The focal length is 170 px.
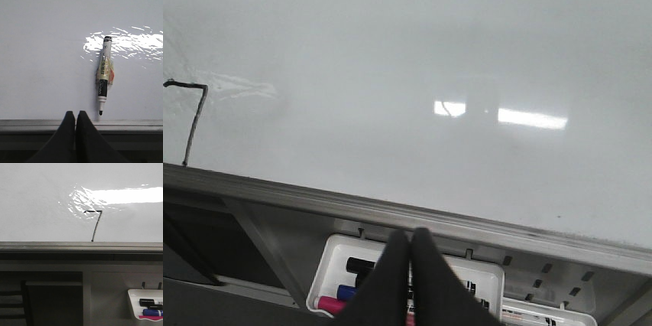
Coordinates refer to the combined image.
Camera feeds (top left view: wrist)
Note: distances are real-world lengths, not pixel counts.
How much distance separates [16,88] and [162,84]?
258mm

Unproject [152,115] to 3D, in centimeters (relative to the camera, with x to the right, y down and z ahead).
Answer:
(12.0, 5.7, 29.7)

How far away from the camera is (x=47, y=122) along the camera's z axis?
283mm

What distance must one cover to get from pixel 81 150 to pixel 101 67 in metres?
0.216

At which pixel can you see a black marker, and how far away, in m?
(103, 76), 0.285 m

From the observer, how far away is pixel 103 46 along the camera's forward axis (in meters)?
0.301

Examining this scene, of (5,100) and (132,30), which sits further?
(132,30)

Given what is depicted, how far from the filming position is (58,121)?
28.3 cm

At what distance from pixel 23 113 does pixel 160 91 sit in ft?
0.787

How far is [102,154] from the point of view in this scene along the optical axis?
0.070m

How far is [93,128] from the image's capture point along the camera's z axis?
9.1 centimetres

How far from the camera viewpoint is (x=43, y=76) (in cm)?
30.5

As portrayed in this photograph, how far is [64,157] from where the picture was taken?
0.066 metres

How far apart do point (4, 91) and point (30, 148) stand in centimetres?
10.7

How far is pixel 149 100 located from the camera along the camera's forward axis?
303 millimetres

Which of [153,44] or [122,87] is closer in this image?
[122,87]

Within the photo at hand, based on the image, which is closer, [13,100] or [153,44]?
[13,100]

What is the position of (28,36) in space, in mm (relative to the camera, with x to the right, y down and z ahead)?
(-103, -87, 326)
